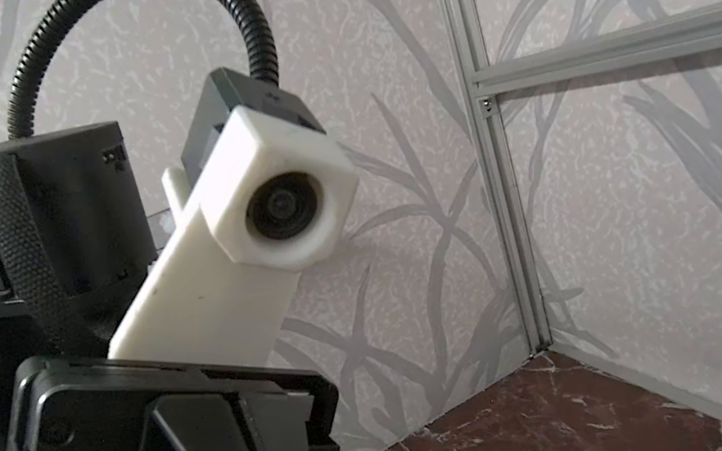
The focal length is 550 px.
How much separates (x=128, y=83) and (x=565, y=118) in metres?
0.533

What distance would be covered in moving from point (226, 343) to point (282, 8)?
63.6cm

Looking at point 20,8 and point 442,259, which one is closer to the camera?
point 20,8

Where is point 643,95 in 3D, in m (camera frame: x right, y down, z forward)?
(0.297, -0.123, 0.628)

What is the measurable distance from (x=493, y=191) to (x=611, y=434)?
14.72 inches

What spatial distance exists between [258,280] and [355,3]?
674mm

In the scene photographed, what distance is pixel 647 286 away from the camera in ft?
2.302

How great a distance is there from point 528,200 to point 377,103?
0.861 ft

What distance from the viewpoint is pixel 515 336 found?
92.5 centimetres

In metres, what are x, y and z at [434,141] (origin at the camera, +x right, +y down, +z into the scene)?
(0.104, -0.107, 0.837)

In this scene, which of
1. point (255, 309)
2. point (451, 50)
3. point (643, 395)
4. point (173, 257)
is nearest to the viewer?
point (173, 257)

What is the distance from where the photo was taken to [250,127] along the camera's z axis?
0.436 ft

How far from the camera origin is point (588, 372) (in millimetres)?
770

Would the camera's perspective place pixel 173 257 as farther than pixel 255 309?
No

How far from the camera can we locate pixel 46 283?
19.4cm

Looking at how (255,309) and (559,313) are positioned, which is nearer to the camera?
(255,309)

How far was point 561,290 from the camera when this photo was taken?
2.800 feet

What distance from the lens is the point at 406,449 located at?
74.5 cm

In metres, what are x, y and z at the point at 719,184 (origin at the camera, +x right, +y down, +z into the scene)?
(0.356, -0.033, 0.580)

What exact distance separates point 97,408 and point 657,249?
2.222ft

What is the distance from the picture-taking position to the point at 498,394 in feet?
2.602

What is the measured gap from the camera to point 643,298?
2.344 feet

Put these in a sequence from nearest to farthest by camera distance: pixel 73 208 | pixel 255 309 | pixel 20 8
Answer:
pixel 255 309
pixel 73 208
pixel 20 8
